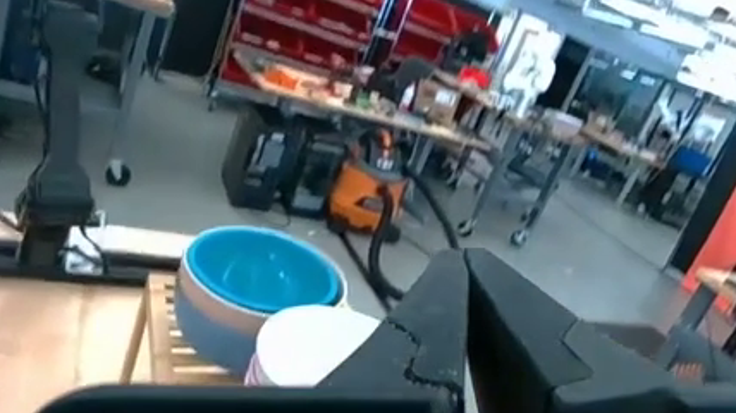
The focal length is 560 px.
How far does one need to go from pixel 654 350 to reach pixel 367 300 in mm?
1988

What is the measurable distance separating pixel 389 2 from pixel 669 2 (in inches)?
118.25

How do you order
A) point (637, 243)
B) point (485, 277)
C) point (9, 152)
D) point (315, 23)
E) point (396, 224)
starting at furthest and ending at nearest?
point (637, 243) > point (315, 23) > point (396, 224) > point (9, 152) > point (485, 277)

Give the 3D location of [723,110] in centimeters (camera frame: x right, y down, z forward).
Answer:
(377.6, -100.9, 557.3)

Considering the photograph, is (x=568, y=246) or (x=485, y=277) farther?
(x=568, y=246)

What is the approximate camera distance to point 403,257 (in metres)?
3.394

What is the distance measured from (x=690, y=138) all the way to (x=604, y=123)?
3.007ft

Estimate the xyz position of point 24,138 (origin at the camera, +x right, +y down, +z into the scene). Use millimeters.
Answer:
(-1829, -368, 3058)

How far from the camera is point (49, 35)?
2.588 feet

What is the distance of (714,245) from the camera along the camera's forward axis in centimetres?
470.3

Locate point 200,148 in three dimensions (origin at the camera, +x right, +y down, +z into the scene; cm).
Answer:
(-112.1, -39.2, 380.1)

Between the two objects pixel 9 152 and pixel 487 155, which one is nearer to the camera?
pixel 9 152

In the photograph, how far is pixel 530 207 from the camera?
4523 millimetres

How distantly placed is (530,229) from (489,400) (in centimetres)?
451.5

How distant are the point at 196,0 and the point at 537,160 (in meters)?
3.093

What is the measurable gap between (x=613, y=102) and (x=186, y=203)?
480.3 cm

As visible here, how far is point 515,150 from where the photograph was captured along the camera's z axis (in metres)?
4.052

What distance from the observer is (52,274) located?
0.849m

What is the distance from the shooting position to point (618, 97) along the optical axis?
5891 millimetres

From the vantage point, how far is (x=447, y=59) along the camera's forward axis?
4.804 metres

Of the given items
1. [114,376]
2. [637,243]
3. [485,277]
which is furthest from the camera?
[637,243]

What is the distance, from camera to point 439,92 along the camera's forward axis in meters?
3.972

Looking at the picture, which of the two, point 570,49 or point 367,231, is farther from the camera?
point 570,49
